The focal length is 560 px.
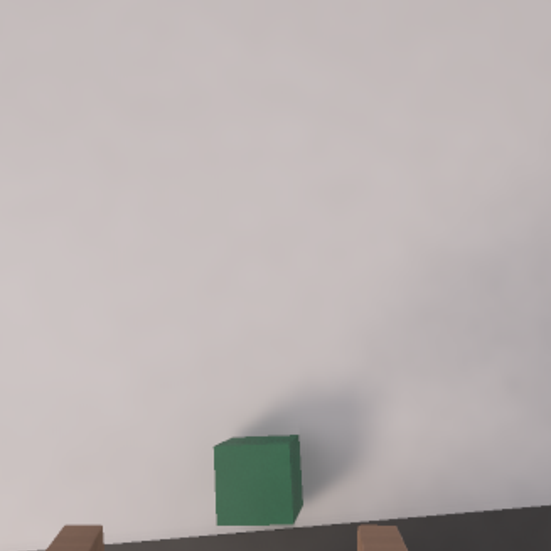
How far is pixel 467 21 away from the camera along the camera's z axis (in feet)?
0.647

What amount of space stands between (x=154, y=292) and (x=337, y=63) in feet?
0.344

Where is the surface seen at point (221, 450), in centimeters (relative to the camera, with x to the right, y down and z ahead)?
(-1.6, 5.2, 16.4)

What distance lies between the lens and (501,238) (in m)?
0.183

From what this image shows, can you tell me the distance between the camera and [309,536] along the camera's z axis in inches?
6.93

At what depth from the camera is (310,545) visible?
0.176 metres

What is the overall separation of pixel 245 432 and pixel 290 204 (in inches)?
3.16

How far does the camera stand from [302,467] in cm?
18.1

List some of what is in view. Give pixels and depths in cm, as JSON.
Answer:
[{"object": "cube", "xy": [258, 481], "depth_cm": 16.0}]

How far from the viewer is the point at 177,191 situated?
0.673 feet

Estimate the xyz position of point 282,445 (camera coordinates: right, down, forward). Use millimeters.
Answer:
(2, 50, 161)

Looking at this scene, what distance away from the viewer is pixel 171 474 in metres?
0.188

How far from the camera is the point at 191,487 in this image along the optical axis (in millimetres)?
186
